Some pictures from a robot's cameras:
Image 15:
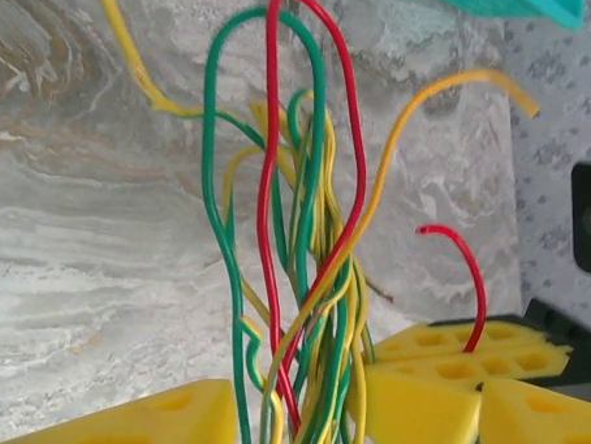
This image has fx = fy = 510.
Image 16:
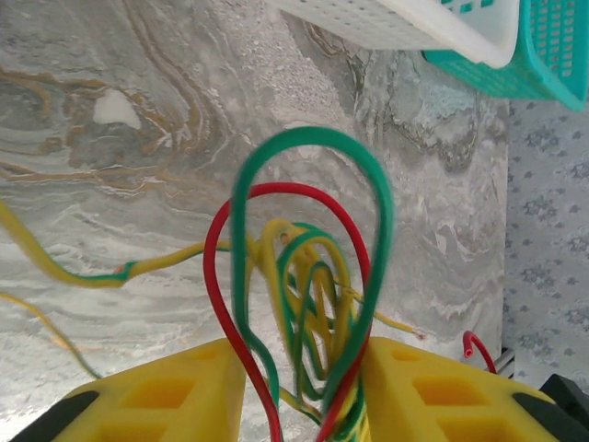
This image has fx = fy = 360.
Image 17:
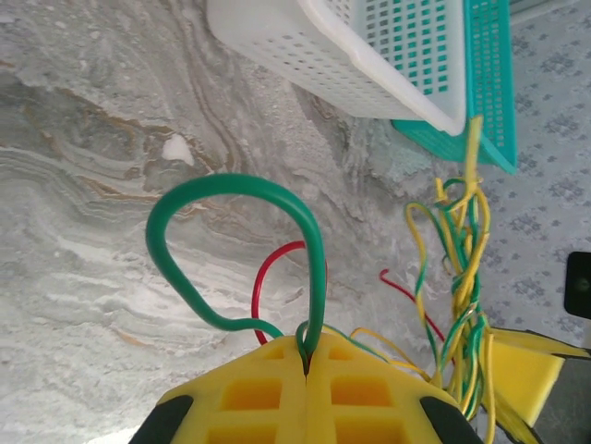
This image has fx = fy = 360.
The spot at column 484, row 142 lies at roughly 40.6 cm from the camera.
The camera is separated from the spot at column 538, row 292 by 63.9 cm.
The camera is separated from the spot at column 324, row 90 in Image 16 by 27.4 cm.
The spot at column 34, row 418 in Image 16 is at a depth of 15.7 cm.
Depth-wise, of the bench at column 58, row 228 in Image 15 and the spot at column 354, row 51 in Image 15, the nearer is the bench at column 58, row 228 in Image 15.
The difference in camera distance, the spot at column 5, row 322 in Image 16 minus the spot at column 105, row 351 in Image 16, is -2.7 cm.
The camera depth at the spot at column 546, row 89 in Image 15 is 64.3 cm.
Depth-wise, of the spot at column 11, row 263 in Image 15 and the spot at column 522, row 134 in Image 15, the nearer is the spot at column 11, row 263 in Image 15.
